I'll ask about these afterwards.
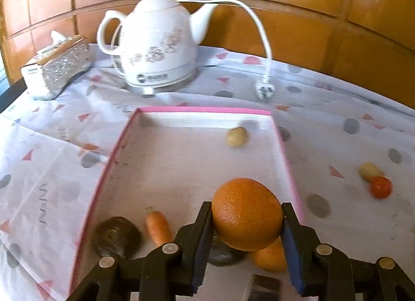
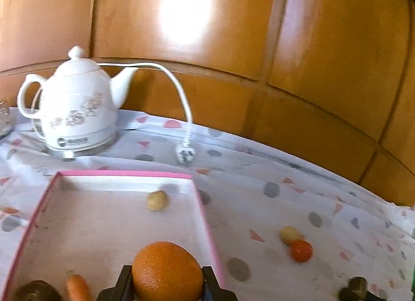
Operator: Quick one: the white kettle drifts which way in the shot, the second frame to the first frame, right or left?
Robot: right
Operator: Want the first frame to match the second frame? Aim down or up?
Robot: up
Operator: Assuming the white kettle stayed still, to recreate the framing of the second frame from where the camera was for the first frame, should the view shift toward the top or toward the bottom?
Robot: toward the top
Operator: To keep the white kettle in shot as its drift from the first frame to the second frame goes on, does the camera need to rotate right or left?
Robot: left
